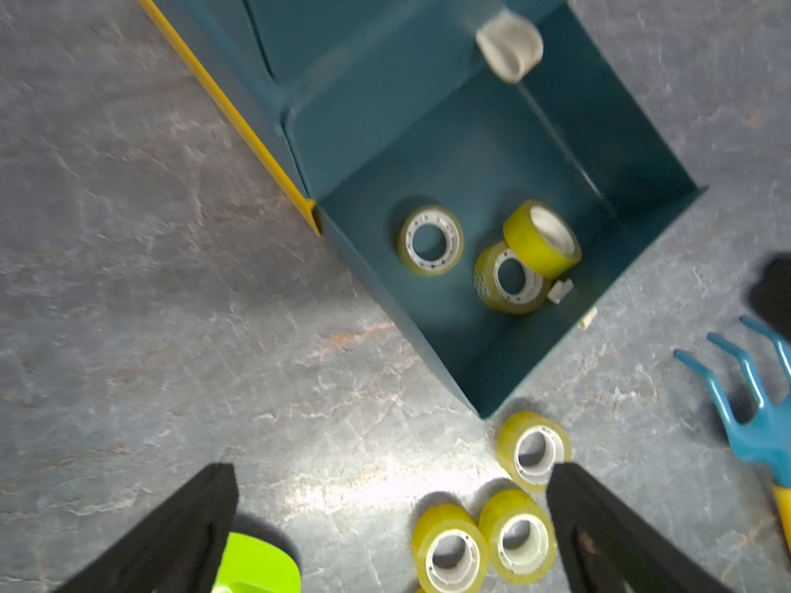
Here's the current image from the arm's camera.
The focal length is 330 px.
> Is the yellow-green tape roll at (x=525, y=425) at a distance of less than 3 inches from the tips of the gripper fingers?
No.
